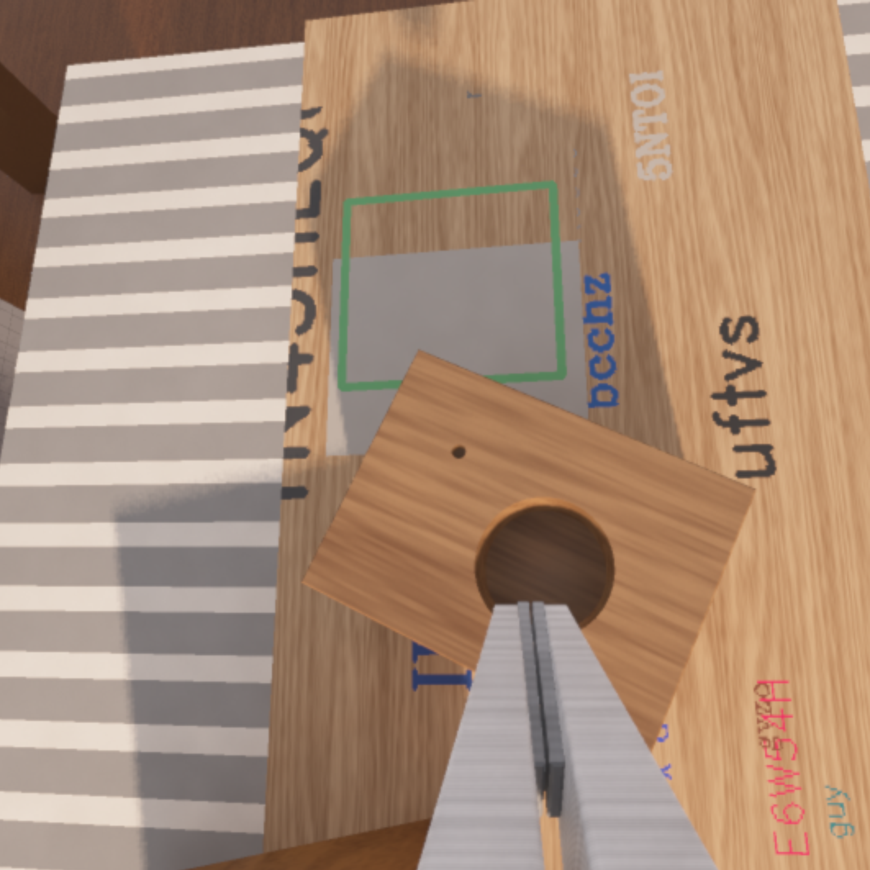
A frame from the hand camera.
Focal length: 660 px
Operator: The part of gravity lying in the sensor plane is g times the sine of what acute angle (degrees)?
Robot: 17
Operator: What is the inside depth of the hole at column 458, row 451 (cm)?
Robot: 0.5
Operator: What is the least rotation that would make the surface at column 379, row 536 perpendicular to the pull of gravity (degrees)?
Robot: 0
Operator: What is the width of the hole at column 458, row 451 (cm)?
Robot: 0.4
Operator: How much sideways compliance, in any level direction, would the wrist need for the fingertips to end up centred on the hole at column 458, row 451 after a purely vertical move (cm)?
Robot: 5.0
